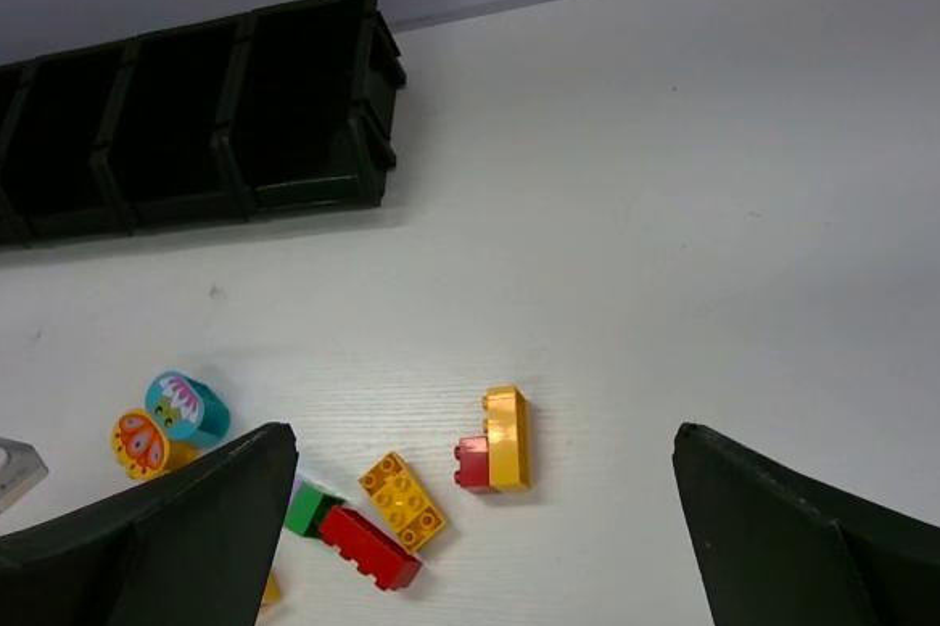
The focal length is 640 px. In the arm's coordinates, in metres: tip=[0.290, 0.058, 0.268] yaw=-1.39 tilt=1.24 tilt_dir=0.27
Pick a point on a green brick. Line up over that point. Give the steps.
Green brick: at (309, 507)
Spot straight below the gripper: (600, 536)
Error right in the picture: about -0.183 m
Error up in the picture: about 0.020 m
Picture right, in the arm's axes = (cos(yaw), sin(yaw)) = (cos(-1.39), sin(-1.39)) = (0.180, -0.984)
Picture up, in the arm's axes = (-sin(yaw), cos(yaw)) = (0.984, 0.180)
Move = error right * picture right + error up * picture up = -0.183 * (0.180, -0.984) + 0.020 * (0.984, 0.180) = (-0.013, 0.184) m
Goal = tip + move = (0.290, 0.058) + (-0.013, 0.184) = (0.277, 0.242) m
Distance to move = sqrt((-0.013)^2 + 0.184^2) = 0.184 m
Lined up already (within 0.02 m)? 0.184 >= 0.02, so no
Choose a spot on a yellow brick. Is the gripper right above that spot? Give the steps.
Yellow brick: at (391, 483)
Spot straight below the gripper: (600, 536)
Error right in the picture: about -0.132 m
Error up in the picture: about 0.035 m
Picture right, in the arm's axes = (cos(yaw), sin(yaw)) = (cos(-1.39), sin(-1.39)) = (0.180, -0.984)
Picture up, in the arm's axes = (-sin(yaw), cos(yaw)) = (0.984, 0.180)
Move = error right * picture right + error up * picture up = -0.132 * (0.180, -0.984) + 0.035 * (0.984, 0.180) = (0.011, 0.136) m
Goal = tip + move = (0.290, 0.058) + (0.011, 0.136) = (0.301, 0.194) m
Distance to move = sqrt(0.011^2 + 0.136^2) = 0.136 m
Lined up (within 0.02 m)? 0.136 >= 0.02, so no
